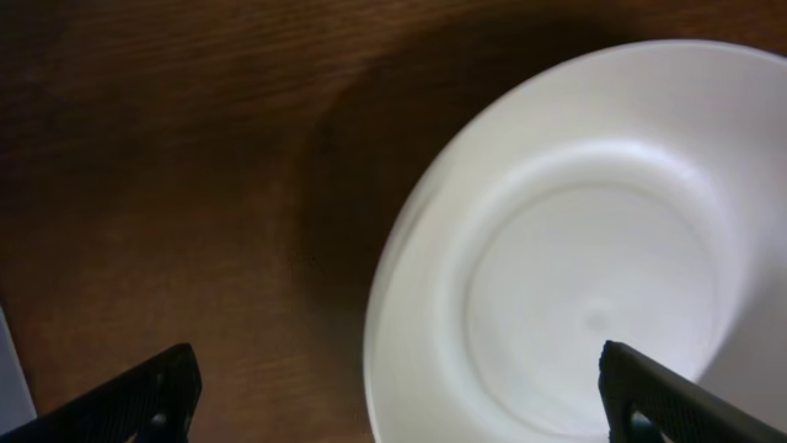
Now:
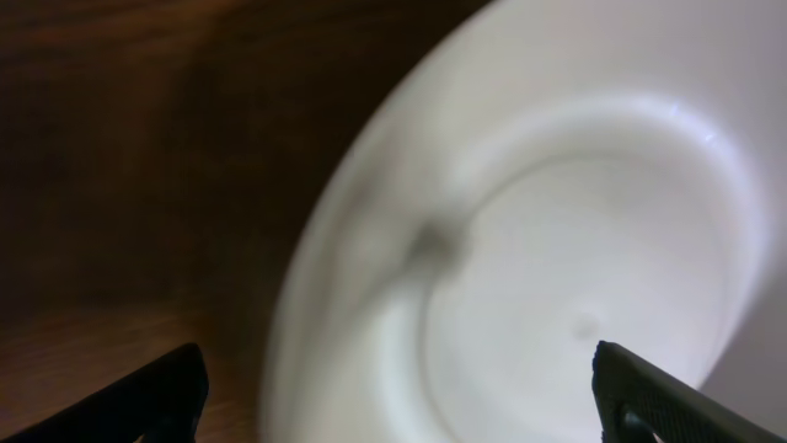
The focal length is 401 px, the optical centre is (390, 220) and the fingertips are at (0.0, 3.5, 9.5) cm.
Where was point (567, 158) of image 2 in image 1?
[572, 186]
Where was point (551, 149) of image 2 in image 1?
[559, 180]
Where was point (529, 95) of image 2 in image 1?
[541, 142]
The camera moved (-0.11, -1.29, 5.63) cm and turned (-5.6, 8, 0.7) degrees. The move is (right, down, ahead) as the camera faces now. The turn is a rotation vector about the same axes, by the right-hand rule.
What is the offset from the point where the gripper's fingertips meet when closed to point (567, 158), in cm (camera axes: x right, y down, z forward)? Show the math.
Match in image 1: (572, 186)
Lens distortion: small
Without the rotation = (572, 186) rotated by (5.6, -8, -0.7) degrees = (509, 147)
Disparity in x = 509 - 567 = -58 px
Pixels from centre = 509 - 390 = 119 px
Depth = (focal length × move right - pixels from centre × move ahead) / disparity = (401 × (-0.11) - 119 × 5.63) / (-58) = (-44.11 - 669.97) / (-58) = -714.08 / (-58) = 12.3 cm
Right of the camera = (x - centre x) × depth / focal length = (567 - 390) × 12.3 / 401 = 5.4 cm
Down from the camera = (y - centre y) × depth / focal length = (158 - 220) × 12.3 / 401 = -1.9 cm
Offset = (right, down, depth) - fingertips = (5.4, -1.9, 12.3) - (0.0, 3.5, 9.5) = (5.4, -5.4, 2.8) cm
Between the fingers? no
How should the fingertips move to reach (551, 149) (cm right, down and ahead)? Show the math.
Match in image 1: (559, 180)
Lens distortion: small
Without the rotation = (559, 180) rotated by (5.6, -8, -0.7) degrees = (498, 141)
Disparity in x = 498 - 551 = -53 px
Pixels from centre = 498 - 390 = 108 px
Depth = (focal length × move right - pixels from centre × move ahead) / disparity = (401 × (-0.11) - 108 × 5.63) / (-53) = (-44.11 - 608.04) / (-53) = -652.15 / (-53) = 12.3 cm
Right of the camera = (x - centre x) × depth / focal length = (551 - 390) × 12.3 / 401 = 4.9 cm
Down from the camera = (y - centre y) × depth / focal length = (149 - 220) × 12.3 / 401 = -2.2 cm
Offset = (right, down, depth) - fingertips = (4.9, -2.2, 12.3) - (0.0, 3.5, 9.5) = (4.9, -5.7, 2.8) cm
Between the fingers? no
